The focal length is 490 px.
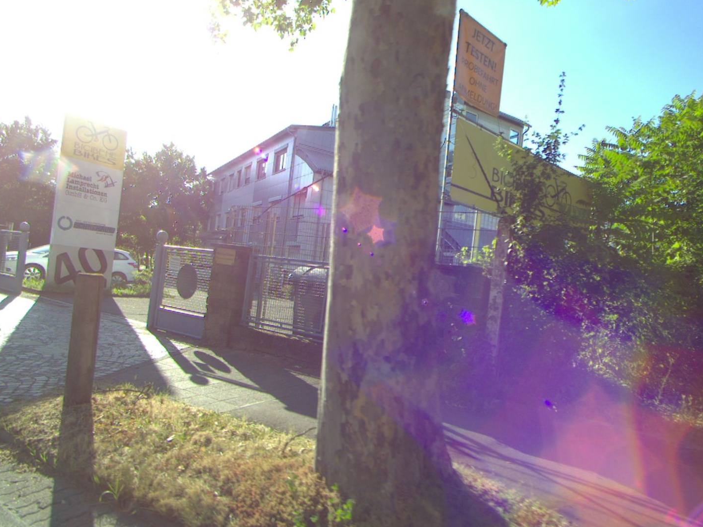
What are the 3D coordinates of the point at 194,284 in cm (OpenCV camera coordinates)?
(-271, 35, 881)

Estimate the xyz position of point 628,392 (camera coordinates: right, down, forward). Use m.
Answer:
(4.15, 1.85, 6.88)

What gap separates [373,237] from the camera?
240 centimetres

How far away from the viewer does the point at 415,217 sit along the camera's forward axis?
7.85 feet

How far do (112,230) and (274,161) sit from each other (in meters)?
20.8

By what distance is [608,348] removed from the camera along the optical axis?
7.49 meters

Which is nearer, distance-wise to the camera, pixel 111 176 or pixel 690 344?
pixel 690 344

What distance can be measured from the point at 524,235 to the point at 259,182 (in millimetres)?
35316

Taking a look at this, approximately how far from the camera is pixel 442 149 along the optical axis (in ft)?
8.19

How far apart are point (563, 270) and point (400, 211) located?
3.81 metres

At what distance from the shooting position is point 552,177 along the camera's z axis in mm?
5269

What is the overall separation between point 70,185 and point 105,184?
1.00m

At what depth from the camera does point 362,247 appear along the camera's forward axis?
2.42 meters

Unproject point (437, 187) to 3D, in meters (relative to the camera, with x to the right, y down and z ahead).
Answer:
(0.44, -0.37, 2.45)

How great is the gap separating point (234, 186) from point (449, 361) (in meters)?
42.1

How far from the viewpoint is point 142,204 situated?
4919 centimetres

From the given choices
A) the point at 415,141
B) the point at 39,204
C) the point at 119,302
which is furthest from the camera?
the point at 39,204

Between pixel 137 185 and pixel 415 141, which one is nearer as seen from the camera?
pixel 415 141

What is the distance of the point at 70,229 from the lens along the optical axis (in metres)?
15.4

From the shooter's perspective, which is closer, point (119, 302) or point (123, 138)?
point (119, 302)

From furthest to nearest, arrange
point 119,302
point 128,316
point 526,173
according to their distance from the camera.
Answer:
point 119,302, point 128,316, point 526,173

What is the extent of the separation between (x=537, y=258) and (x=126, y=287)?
50.9 feet

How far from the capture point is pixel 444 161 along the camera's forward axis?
246cm
